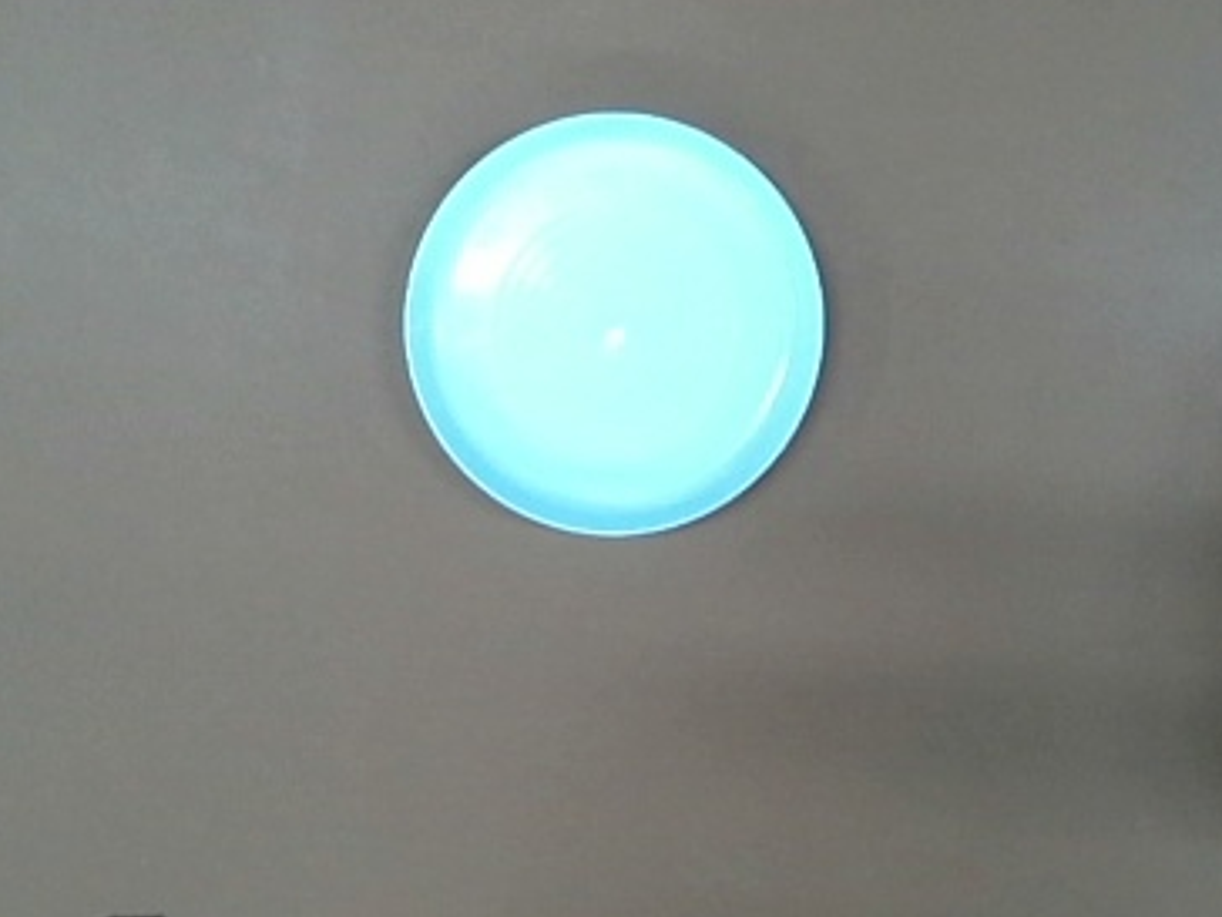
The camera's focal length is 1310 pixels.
The light blue plate measures 18.5 centimeters across.
